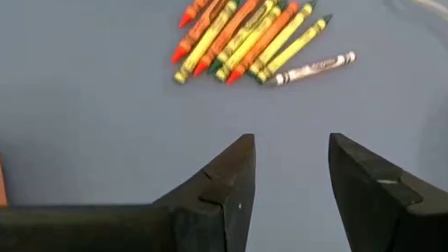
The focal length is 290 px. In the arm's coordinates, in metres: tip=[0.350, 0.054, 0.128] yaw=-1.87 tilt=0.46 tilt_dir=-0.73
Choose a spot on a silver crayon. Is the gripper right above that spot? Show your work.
Silver crayon: pixel (329, 64)
Where the gripper would land: (246, 131)
Error right in the picture ≈ 0.074 m
Error up in the picture ≈ 0.058 m
Picture right, in the arm's axes = (cos(yaw), sin(yaw)) = (cos(-1.87), sin(-1.87)) = (-0.295, -0.956)
Picture up, in the arm's axes = (-sin(yaw), cos(yaw)) = (0.956, -0.295)
Move = error right × picture right + error up × picture up = 0.074 × (-0.295, -0.956) + 0.058 × (0.956, -0.295) = (0.034, -0.088) m
Target = tip + move = (0.350, 0.054) + (0.034, -0.088) = (0.384, -0.034) m
Distance to move = √(0.034² + (-0.088)²) = 0.094 m
Lined up (within 0.02 m)? 0.094 ≥ 0.02, so no
